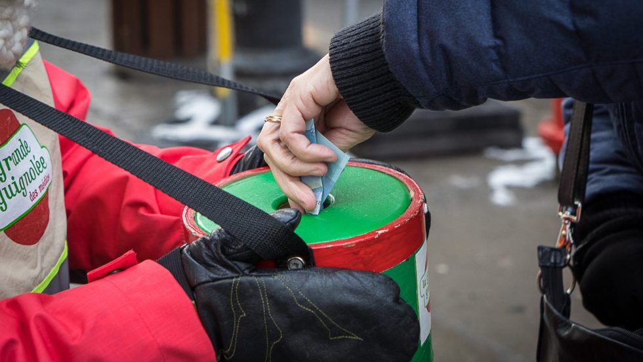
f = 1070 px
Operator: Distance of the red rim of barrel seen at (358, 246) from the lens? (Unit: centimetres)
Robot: ~92 centimetres
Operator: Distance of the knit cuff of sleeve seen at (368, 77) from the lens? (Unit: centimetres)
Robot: ~95 centimetres
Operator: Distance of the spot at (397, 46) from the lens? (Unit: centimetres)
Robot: ~91 centimetres
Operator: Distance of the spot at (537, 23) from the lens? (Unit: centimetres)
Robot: ~87 centimetres
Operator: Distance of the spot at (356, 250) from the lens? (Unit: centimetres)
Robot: ~92 centimetres
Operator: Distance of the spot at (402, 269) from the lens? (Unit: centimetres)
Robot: ~95 centimetres
